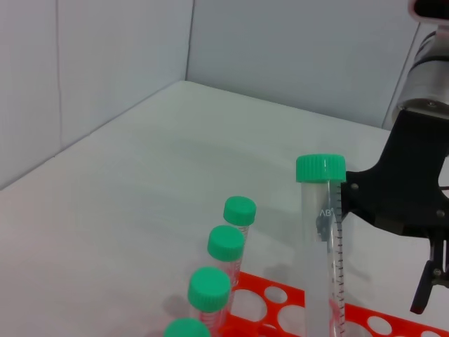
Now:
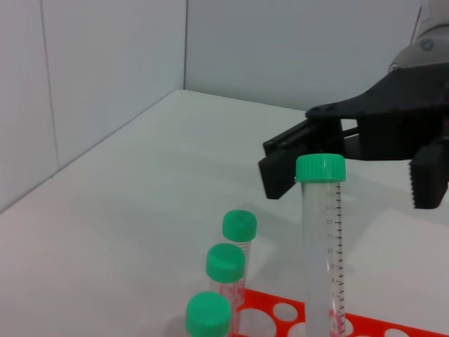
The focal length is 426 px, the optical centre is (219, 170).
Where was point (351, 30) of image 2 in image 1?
[353, 34]
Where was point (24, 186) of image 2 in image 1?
[28, 163]
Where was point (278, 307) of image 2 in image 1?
[269, 289]
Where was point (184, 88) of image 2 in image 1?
[186, 79]
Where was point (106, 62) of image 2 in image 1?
[114, 48]
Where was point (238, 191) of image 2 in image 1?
[235, 182]
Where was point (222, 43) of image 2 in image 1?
[226, 38]
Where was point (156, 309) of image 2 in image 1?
[152, 287]
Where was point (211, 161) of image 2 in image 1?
[210, 152]
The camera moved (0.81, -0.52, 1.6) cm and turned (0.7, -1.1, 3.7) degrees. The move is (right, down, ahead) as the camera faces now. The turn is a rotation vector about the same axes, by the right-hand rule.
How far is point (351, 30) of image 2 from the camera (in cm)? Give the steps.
In image 1: (353, 34)
Lens distortion: small
Without the rotation = (353, 34) rotated by (-0.7, 1.1, -3.7) degrees = (353, 30)
Disparity in x = 353 − 351 = 2 px, too small to triangulate
Depth by eye ≈ 71.0 cm
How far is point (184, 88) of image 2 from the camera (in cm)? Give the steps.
In image 1: (186, 79)
Lens distortion: small
Without the rotation = (186, 79) rotated by (-0.7, 1.1, -3.7) degrees = (189, 87)
Disparity in x = 189 − 184 = 5 px, too small to triangulate
Depth by eye ≈ 84.4 cm
